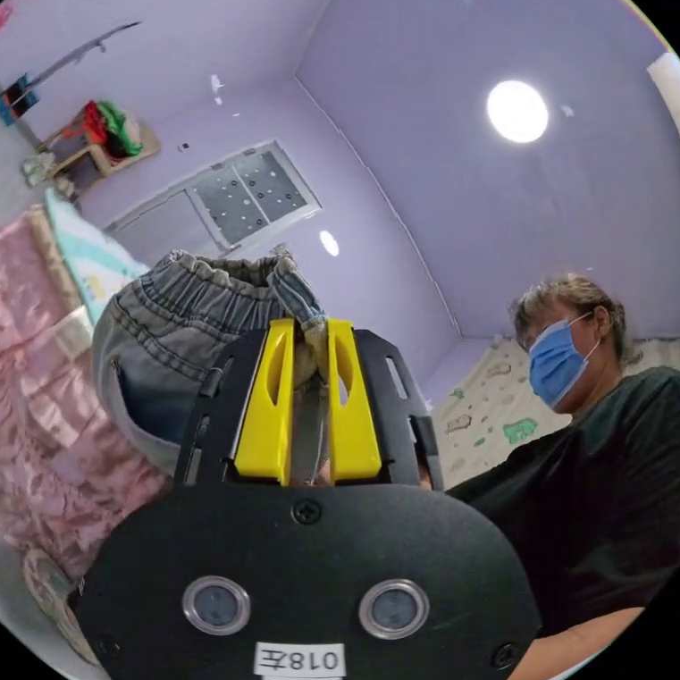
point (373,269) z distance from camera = 289 cm.
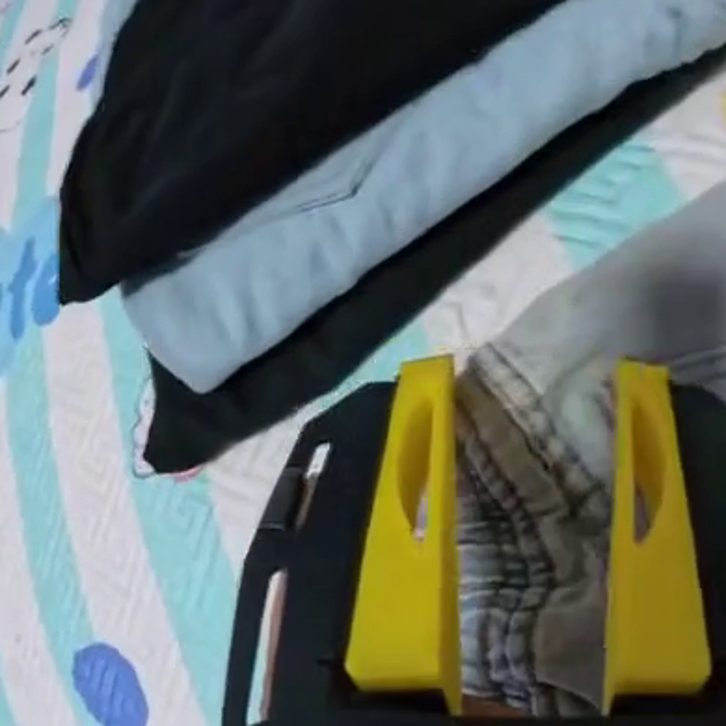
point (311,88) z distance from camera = 22 cm.
